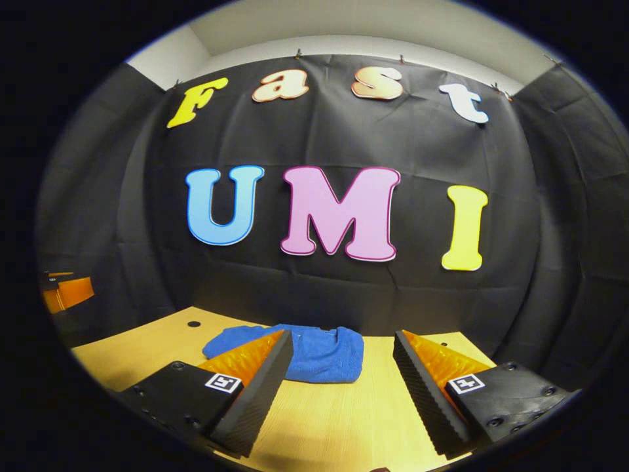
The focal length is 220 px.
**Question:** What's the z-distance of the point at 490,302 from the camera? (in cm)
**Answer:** The point at 490,302 is at a depth of 52.8 centimeters.

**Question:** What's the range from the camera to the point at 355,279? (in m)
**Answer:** Along the camera's viewing axis, the point at 355,279 is 0.624 meters out.

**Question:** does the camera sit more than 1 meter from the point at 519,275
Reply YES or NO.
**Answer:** NO.

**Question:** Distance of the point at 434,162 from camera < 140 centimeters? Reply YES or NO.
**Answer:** YES.

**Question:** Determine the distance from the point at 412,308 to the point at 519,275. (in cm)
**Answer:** The point at 412,308 and the point at 519,275 are 48.1 centimeters apart.

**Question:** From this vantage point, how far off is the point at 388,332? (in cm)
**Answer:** Seen from the camera, the point at 388,332 lies at a depth of 62.7 centimeters.

